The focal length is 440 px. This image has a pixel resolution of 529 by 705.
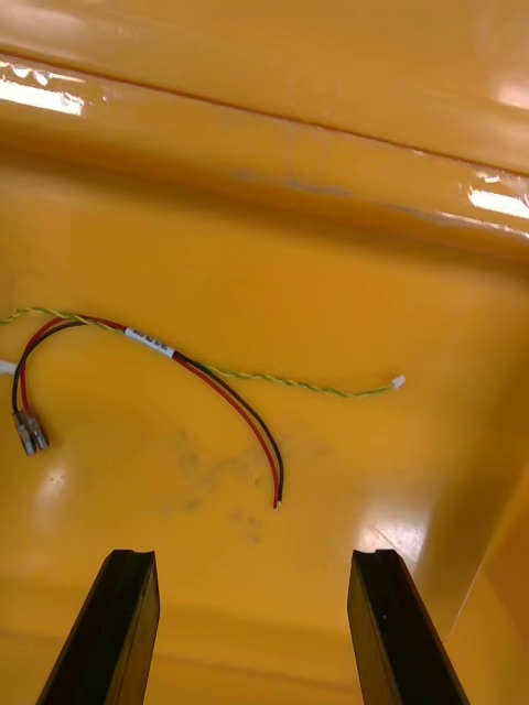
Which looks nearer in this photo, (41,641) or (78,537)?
(78,537)

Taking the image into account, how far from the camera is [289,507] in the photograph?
0.226 meters

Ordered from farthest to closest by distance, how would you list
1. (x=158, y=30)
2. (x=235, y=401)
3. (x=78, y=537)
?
(x=78, y=537)
(x=235, y=401)
(x=158, y=30)

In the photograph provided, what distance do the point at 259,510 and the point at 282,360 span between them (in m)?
0.083

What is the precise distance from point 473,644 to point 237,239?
249 mm

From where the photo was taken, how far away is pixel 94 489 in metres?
0.223

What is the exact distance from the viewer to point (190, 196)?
0.181m

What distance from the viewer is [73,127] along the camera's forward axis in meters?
0.114

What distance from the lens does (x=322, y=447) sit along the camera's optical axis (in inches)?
8.51

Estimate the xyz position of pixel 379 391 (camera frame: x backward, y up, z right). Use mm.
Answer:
(-206, -19, 59)

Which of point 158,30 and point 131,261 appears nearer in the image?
point 158,30

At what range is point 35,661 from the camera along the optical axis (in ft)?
0.824

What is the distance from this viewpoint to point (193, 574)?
240mm

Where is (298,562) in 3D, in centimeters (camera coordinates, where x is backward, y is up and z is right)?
(-23.7, -11.5, 2.4)

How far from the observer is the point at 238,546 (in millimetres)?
234

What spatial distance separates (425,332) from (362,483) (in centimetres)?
8.3

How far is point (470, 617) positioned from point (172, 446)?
0.192m

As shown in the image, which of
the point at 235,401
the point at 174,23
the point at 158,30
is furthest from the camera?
the point at 235,401

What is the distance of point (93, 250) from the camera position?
187mm

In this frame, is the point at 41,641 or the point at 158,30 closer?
the point at 158,30

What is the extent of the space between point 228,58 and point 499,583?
264 mm

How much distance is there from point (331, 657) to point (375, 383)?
0.583ft

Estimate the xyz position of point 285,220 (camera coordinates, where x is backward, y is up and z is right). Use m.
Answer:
(-0.183, 0.055, 0.013)
